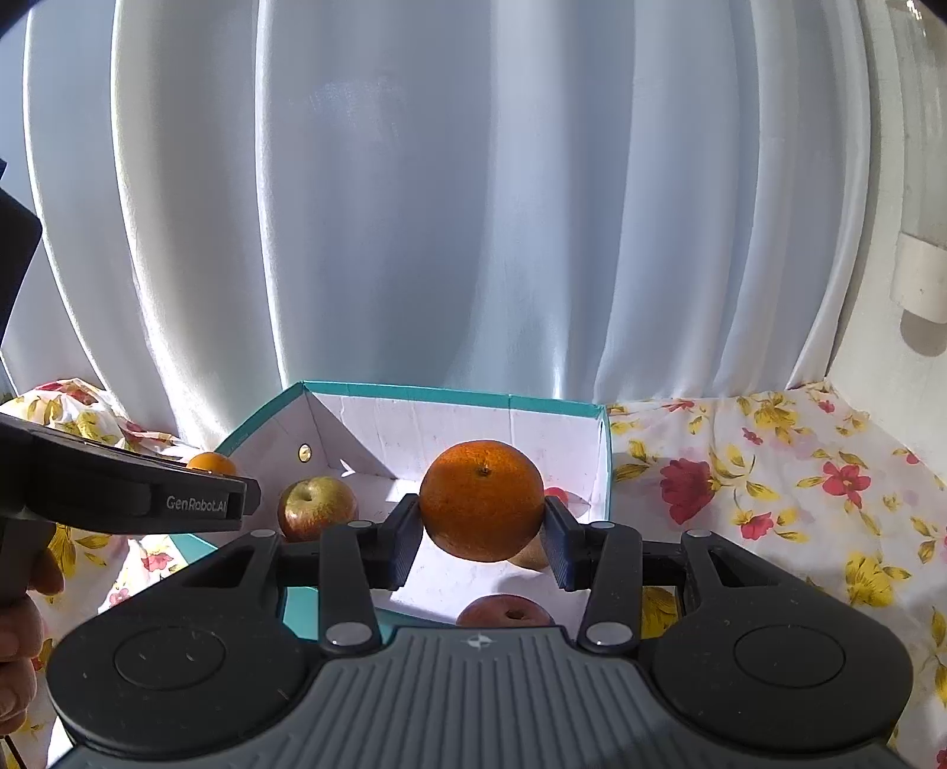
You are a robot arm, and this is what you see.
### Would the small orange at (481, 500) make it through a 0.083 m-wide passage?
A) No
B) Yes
B) Yes

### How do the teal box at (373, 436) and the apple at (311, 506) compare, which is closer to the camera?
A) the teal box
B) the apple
B) the apple

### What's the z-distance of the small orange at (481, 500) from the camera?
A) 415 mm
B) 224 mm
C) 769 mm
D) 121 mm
D) 121 mm

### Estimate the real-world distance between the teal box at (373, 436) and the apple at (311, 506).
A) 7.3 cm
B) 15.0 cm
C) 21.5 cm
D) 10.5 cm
D) 10.5 cm

